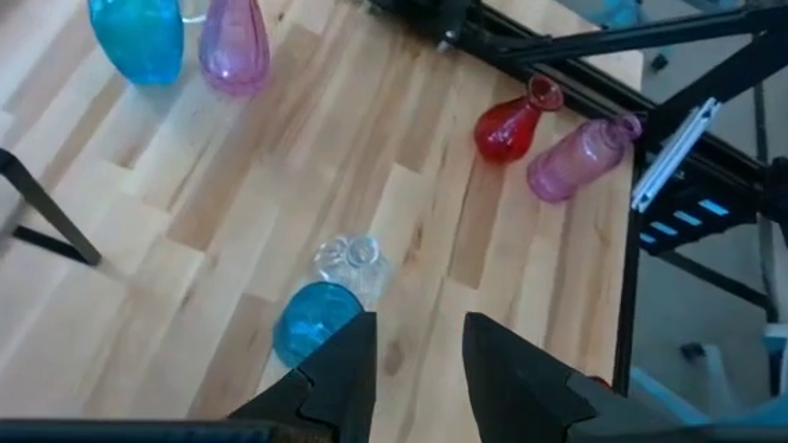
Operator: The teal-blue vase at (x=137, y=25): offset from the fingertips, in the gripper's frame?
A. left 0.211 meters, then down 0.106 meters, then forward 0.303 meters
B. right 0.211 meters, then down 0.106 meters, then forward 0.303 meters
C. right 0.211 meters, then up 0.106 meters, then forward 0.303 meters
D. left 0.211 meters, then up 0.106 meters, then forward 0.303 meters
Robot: D. left 0.211 meters, then up 0.106 meters, then forward 0.303 meters
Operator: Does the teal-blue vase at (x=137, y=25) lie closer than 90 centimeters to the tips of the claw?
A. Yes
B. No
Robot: A. Yes
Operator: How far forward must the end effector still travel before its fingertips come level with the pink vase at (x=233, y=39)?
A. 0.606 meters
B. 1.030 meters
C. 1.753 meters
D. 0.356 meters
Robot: D. 0.356 meters
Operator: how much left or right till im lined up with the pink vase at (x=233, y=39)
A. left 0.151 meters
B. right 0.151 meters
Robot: A. left 0.151 meters
